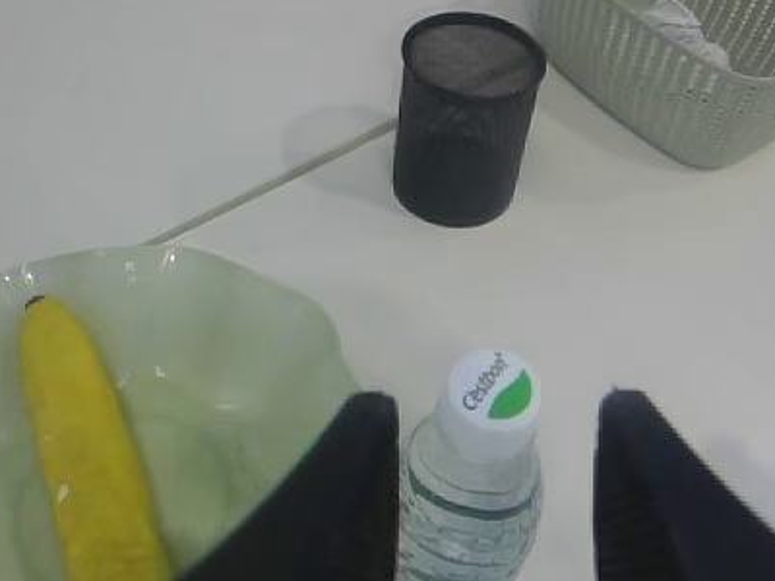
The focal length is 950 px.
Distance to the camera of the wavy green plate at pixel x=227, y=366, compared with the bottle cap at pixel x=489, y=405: farther.
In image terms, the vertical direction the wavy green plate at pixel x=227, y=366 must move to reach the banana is down.
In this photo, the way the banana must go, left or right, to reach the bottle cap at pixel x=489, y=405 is right.
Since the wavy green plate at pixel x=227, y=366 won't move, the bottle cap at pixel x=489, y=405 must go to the left in the image to meet it.
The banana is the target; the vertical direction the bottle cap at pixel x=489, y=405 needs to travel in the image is down.
